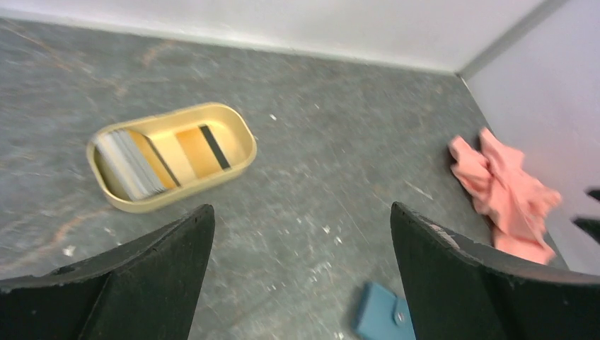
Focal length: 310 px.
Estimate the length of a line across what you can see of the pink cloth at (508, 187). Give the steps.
Physical size ≈ 30.4 cm
Endpoints: (479, 135), (549, 260)
Size in pixels = √((549 - 479)² + (260 - 135)²) = 143 px
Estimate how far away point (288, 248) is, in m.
0.423
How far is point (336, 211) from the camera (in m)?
0.485
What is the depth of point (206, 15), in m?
0.498
